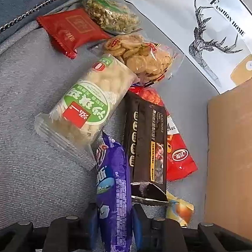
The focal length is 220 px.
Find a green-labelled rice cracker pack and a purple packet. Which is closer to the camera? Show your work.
Green-labelled rice cracker pack: pixel (82, 106), depth ≈ 17.0 cm
Purple packet: pixel (115, 195), depth ≈ 13.7 cm
Comparison: 13.7 < 17.0
Closer to the camera: purple packet
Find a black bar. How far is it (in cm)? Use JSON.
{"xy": [147, 148], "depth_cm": 20.5}
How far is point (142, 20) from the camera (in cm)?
36.8
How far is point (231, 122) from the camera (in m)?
0.316
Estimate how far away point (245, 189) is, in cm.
23.3
